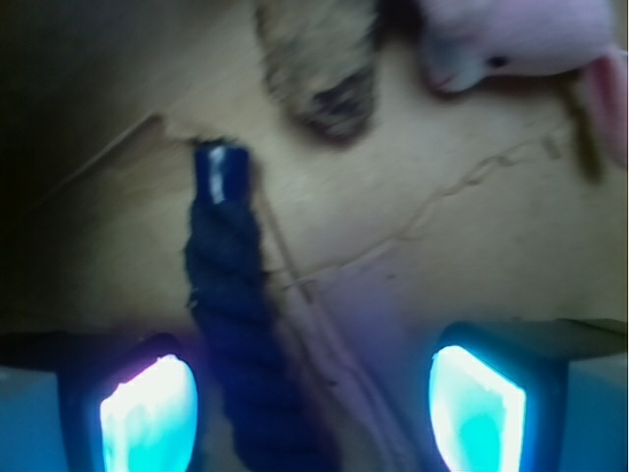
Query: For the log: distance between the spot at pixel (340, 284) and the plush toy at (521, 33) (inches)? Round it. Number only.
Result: 3
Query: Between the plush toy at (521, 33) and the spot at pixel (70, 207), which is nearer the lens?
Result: plush toy at (521, 33)
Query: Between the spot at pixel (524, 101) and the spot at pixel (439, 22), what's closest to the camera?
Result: spot at pixel (439, 22)
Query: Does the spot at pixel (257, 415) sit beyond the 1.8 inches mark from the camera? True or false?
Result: True
